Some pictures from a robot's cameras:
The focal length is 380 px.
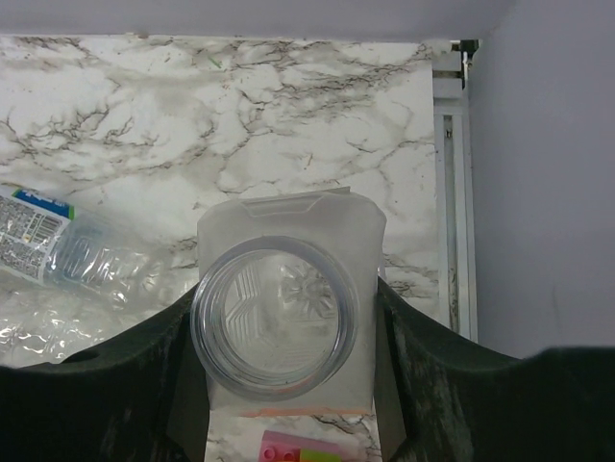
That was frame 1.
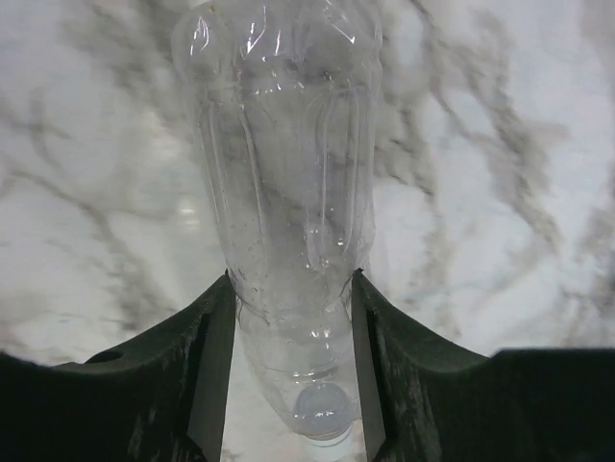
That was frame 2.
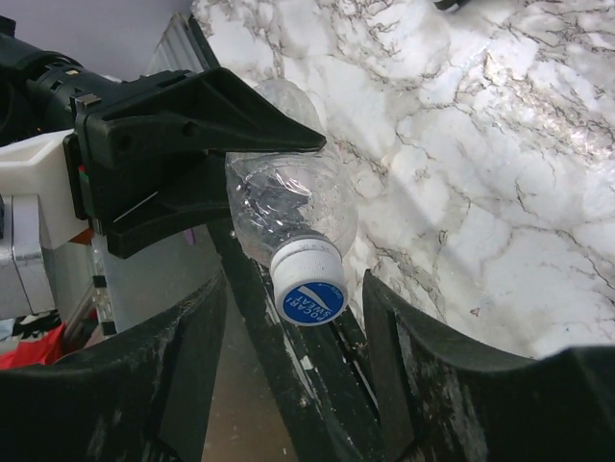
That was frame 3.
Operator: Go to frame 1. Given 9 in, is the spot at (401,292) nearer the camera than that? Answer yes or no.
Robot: No.
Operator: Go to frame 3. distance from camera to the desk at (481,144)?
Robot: Around 12.5 in.
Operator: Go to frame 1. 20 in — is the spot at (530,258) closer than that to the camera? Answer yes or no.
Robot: Yes.
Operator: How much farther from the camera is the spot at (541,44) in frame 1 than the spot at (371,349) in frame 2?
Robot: 7.4 in.
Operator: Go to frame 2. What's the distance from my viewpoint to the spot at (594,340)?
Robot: Around 9.6 in.
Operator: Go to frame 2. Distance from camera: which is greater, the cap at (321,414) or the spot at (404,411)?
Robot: The cap at (321,414).
